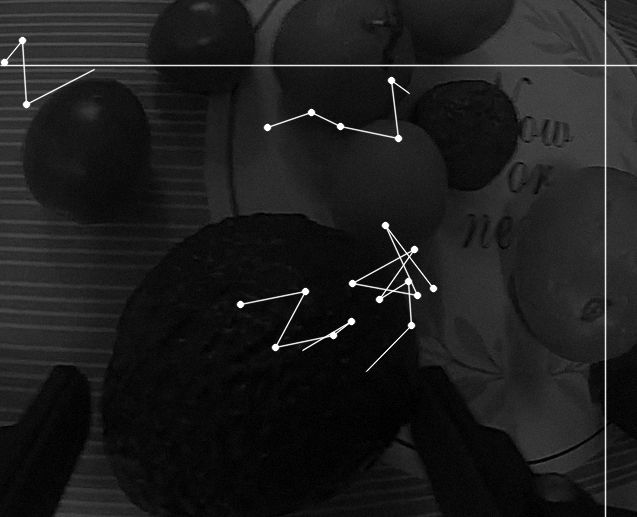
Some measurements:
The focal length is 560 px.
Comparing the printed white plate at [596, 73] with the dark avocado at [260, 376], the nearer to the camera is the dark avocado.
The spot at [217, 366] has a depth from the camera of 8.5 centimeters.
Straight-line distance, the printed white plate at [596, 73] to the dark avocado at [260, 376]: 19.3 centimeters.
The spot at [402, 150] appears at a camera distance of 13.4 centimeters.
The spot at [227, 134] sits 15.1 centimeters from the camera.
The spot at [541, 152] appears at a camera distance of 18.1 centimeters.
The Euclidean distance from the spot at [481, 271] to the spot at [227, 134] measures 8.6 centimeters.
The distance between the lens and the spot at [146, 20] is 15.0 centimeters.
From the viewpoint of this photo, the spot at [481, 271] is 16.6 centimeters away.
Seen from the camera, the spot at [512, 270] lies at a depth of 16.9 centimeters.
